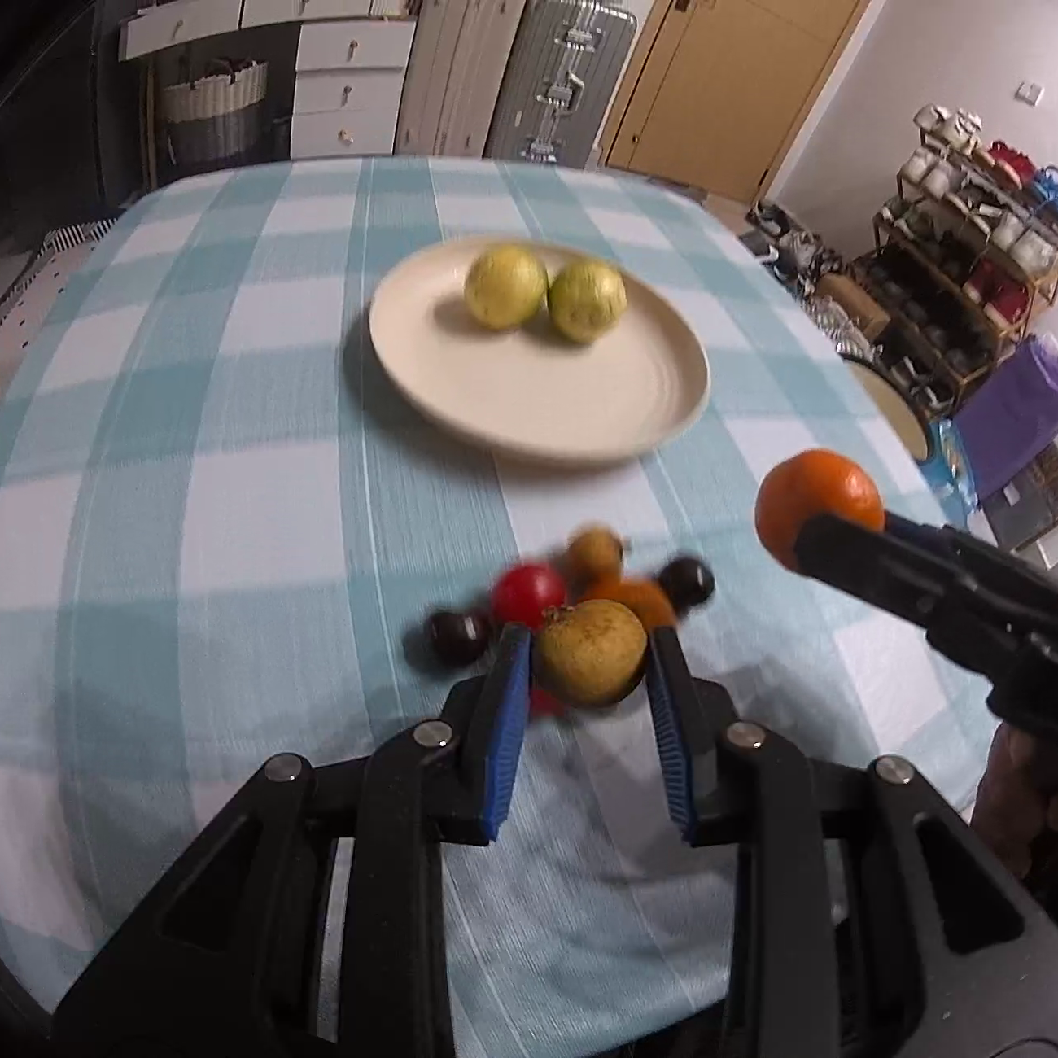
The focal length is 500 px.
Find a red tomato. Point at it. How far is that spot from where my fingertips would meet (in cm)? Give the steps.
Where the fingertips would meet: pixel (588, 640), depth ≈ 13.1 cm
Red tomato: pixel (528, 589), depth ≈ 20.4 cm
Ahead = object depth - fingertip depth = 20.4 - 13.1 = 7.3 cm
Right of the fingertips ≈ -2.5 cm
Down from the fingertips ≈ -0.2 cm
Distance = √(ahead² + right² + down²) = √(7.3² + (-2.5)² + (-0.2)²) = 7.7 cm
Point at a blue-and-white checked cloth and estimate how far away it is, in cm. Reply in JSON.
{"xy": [207, 531], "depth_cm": 19.7}
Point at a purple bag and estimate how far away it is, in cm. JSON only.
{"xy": [1003, 409], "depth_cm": 125.6}
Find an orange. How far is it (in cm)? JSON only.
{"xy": [813, 483], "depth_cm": 13.9}
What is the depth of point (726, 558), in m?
0.287
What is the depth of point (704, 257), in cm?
52.5
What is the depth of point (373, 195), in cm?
41.1
